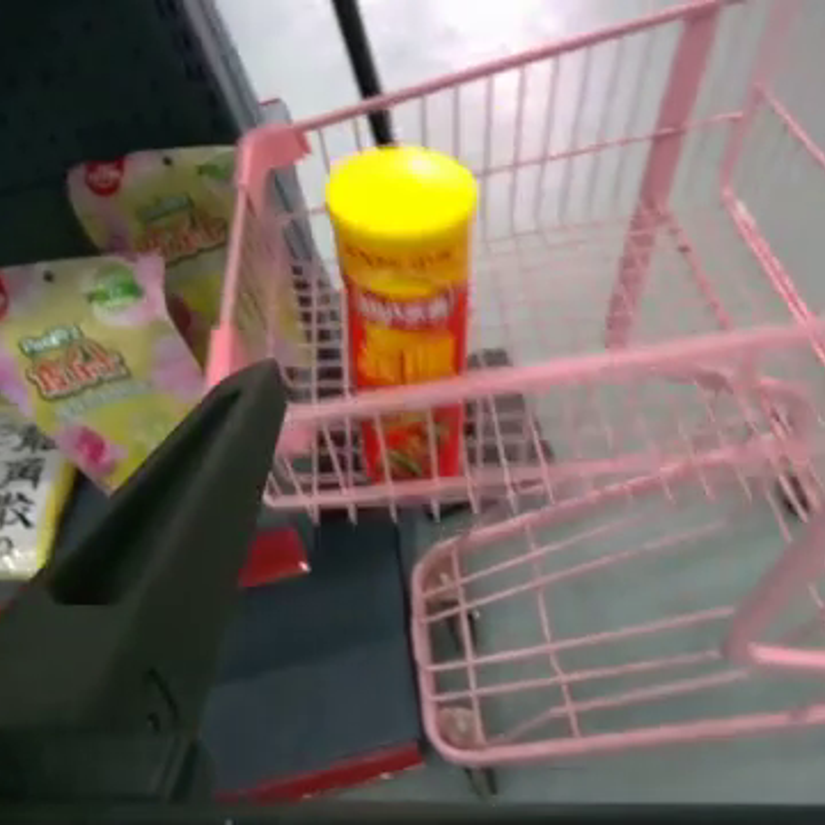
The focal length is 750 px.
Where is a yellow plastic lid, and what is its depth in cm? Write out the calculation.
Pixel: (399, 191)
Edges: (326, 194), (475, 194)
Span in the image = 475 - 326 = 149 px
Real span ≈ 6.7 cm
Depth = focal length * real span / span in the image = 750 * 6.7 / 149 = 33.7 cm
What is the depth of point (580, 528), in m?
1.107
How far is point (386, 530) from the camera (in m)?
1.036
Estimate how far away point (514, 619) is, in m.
1.035
